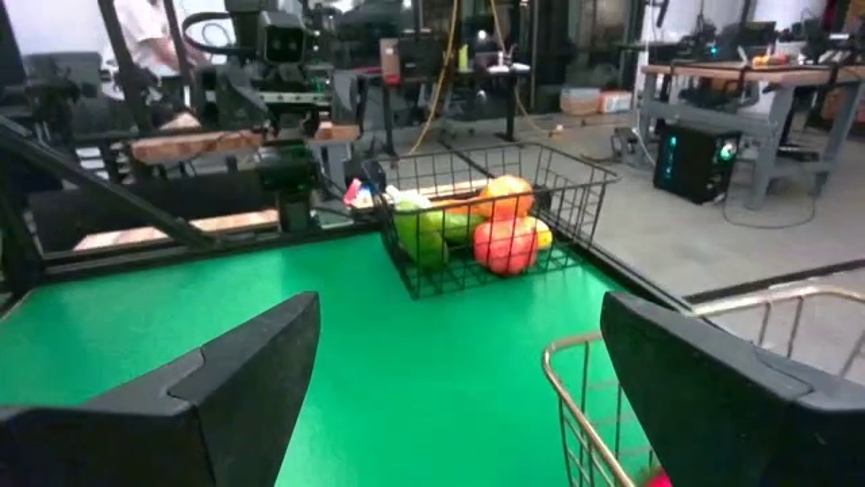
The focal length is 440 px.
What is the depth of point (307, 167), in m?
0.63
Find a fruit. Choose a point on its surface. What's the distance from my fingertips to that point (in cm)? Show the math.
Where the fingertips would meet: at (474, 316), depth ≈ 10.9 cm
Fruit: at (506, 238), depth ≈ 50.8 cm
Forward = object depth - fingertip depth = 50.8 - 10.9 = 39.9 cm
Right of the fingertips ≈ 7.6 cm
Down from the fingertips ≈ -2.1 cm
Distance = √(forward² + right² + down²) = √(39.9² + 7.6² + (-2.1)²) = 40.7 cm
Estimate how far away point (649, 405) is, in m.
0.09
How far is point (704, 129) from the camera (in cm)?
302.6
